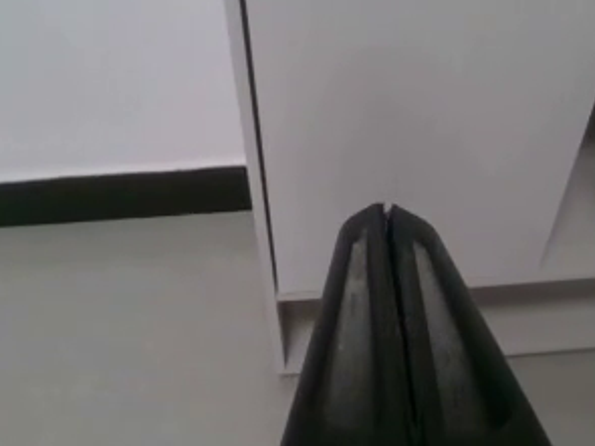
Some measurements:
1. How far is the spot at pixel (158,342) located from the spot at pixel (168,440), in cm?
About 10.2 cm.
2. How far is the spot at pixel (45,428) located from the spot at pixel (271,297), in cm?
About 24.9 cm.
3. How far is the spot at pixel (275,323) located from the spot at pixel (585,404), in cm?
About 30.3 cm.
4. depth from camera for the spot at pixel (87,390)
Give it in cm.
The camera is 60.6 cm from the spot at pixel (87,390).
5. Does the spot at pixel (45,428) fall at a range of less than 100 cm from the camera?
yes
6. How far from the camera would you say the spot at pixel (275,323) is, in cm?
I'd say 54.0 cm.
